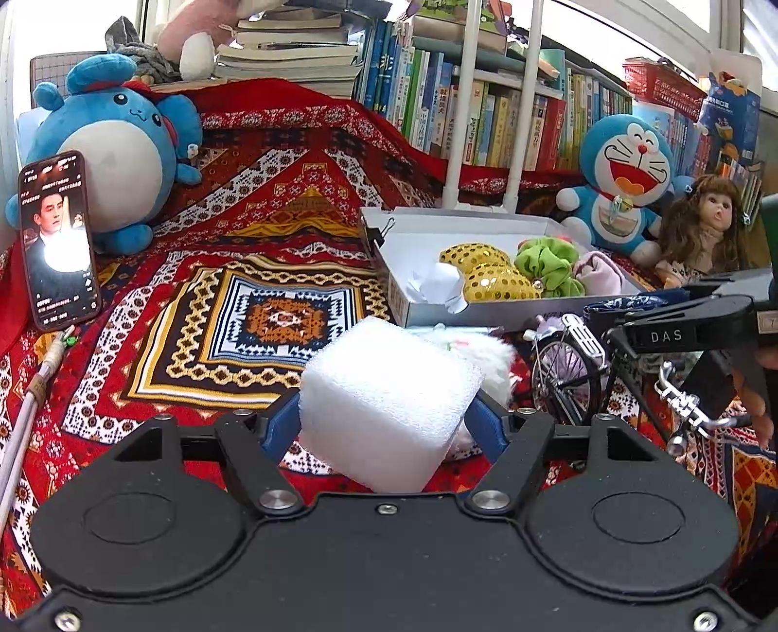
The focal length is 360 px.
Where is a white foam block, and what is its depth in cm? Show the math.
Pixel: (389, 399)
Edges: (306, 365), (451, 441)
Size in the image = sqrt((451 - 306)^2 + (441 - 365)^2) = 164 px
True size ≈ 5.6 cm
Depth = focal length * true size / size in the image = 360 * 5.6 / 164 = 12.3 cm
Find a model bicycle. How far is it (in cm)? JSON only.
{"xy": [584, 370], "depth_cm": 18.5}
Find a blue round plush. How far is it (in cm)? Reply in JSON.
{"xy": [117, 151], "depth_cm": 27.4}
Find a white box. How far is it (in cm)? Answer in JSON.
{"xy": [486, 314], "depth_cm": 28.1}
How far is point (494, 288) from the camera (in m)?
0.301
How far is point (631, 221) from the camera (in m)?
0.483
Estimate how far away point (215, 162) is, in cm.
42.9
